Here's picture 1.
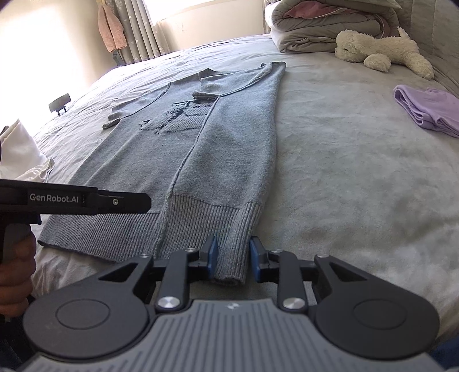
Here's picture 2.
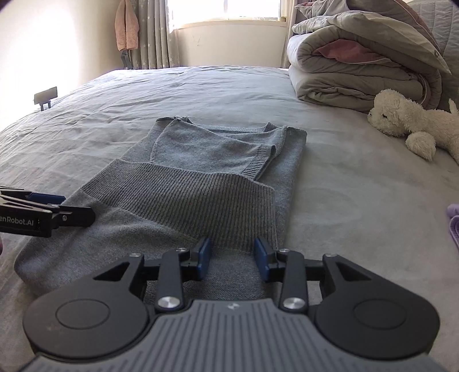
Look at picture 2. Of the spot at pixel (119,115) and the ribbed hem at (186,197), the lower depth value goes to the ribbed hem at (186,197).
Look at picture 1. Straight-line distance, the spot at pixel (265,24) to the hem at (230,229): 101 inches.
